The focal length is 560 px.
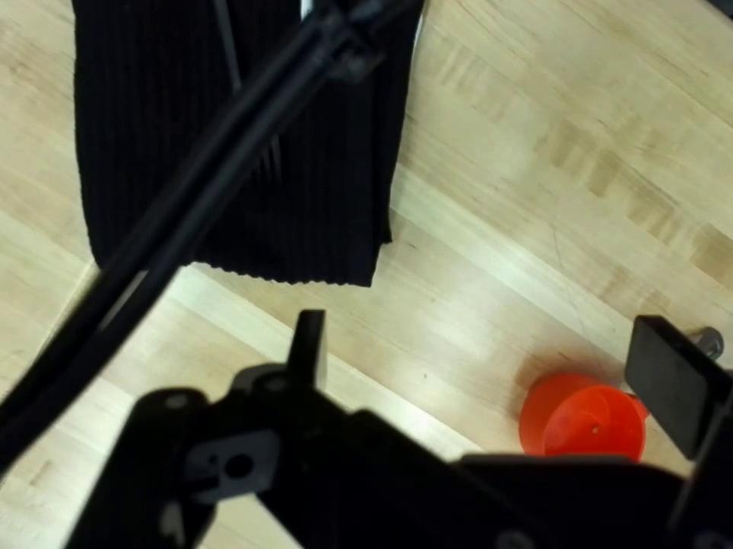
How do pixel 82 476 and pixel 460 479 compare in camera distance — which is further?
pixel 82 476

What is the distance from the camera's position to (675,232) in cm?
35.7

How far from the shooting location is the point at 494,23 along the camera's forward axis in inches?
12.88

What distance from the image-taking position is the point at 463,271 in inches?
14.51

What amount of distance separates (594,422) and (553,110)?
0.693ft

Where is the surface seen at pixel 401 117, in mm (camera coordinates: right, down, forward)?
(20, -90, 319)

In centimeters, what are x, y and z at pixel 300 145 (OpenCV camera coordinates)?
(-3.7, -7.2, 31.4)

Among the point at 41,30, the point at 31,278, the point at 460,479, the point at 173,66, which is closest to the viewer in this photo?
the point at 460,479

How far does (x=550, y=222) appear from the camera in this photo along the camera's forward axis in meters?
0.36

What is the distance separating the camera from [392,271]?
37.0 centimetres

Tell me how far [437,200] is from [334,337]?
0.379 feet

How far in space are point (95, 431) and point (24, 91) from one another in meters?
0.23

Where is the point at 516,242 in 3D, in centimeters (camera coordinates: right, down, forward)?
(9.8, -2.1, 36.3)

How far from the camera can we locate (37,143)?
13.82 inches

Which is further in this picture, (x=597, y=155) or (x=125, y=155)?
(x=597, y=155)

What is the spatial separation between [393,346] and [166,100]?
207 millimetres

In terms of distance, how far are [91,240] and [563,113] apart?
290 mm

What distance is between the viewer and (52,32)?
13.11 inches

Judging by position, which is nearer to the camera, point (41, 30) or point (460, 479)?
point (460, 479)

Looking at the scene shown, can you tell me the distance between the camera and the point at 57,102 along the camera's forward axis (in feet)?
1.13

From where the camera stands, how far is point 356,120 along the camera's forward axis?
309mm

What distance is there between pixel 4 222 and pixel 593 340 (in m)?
0.39

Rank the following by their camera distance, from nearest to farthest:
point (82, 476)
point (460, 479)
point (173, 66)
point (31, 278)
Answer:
point (460, 479) < point (173, 66) < point (31, 278) < point (82, 476)
